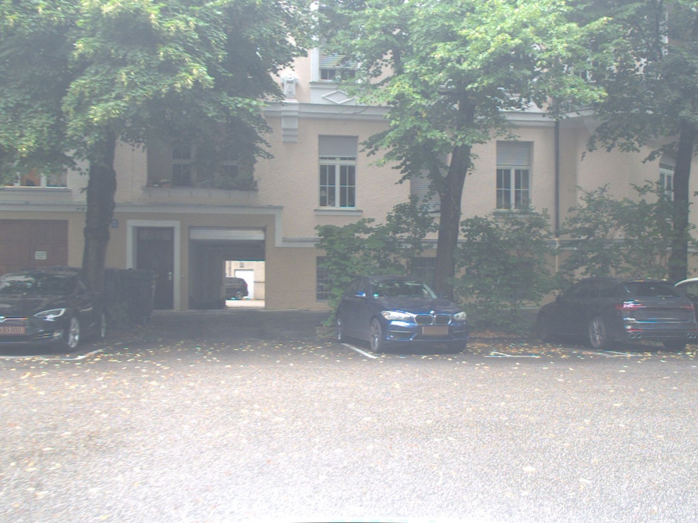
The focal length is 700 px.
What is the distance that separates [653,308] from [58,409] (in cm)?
1042

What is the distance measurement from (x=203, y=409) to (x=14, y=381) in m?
3.28

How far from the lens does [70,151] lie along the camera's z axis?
37.4ft

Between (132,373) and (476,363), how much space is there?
16.9 ft

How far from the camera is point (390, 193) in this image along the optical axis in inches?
932

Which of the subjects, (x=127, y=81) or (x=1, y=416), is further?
(x=127, y=81)

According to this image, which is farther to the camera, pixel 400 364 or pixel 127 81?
pixel 400 364

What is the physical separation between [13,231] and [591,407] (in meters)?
19.7

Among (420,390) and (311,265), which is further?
(311,265)

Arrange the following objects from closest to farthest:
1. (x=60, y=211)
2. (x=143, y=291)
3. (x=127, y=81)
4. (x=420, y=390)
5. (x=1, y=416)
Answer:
1. (x=1, y=416)
2. (x=420, y=390)
3. (x=127, y=81)
4. (x=143, y=291)
5. (x=60, y=211)

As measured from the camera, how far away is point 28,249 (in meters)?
22.1

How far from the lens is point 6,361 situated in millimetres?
10996

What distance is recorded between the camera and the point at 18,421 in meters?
6.68

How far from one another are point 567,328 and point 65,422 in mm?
11742

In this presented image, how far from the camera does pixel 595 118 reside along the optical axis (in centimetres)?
2335

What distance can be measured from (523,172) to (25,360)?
60.6ft

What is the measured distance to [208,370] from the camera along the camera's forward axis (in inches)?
395

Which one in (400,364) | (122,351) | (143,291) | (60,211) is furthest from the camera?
(60,211)

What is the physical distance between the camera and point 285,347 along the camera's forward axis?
14.2 metres

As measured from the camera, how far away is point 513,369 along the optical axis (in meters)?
10.3

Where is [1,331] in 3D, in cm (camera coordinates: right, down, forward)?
(-565, 109, 1142)

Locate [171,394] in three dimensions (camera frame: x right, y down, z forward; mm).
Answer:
(-2053, 1468, 8165)

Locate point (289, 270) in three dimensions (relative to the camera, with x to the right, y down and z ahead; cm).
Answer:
(-195, 28, 2305)
